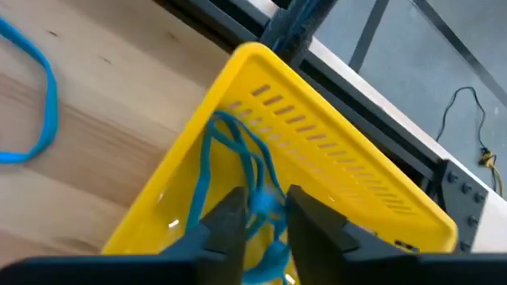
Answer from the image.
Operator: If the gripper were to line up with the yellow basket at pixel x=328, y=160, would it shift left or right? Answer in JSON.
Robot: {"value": "right"}
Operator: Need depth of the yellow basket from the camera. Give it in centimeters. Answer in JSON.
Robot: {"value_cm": 14.4}
